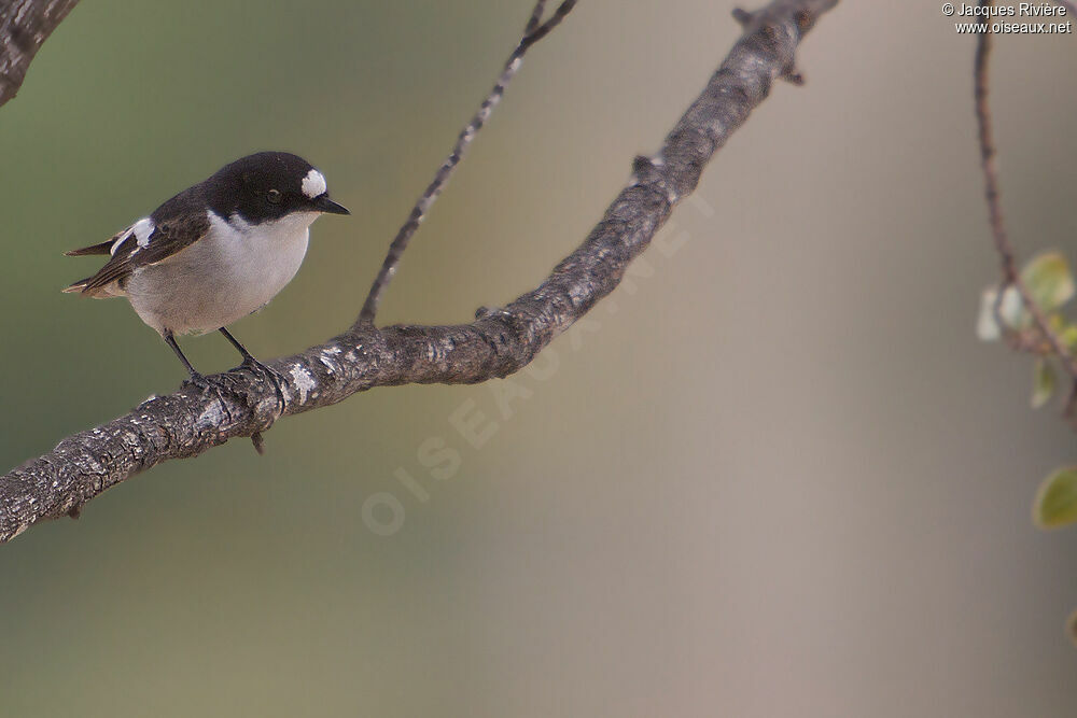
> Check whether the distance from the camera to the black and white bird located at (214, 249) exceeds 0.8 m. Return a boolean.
false
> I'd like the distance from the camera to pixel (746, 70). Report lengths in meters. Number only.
0.621
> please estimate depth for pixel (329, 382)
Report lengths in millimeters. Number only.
497
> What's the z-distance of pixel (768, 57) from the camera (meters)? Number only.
0.625
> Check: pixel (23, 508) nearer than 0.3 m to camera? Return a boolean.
false
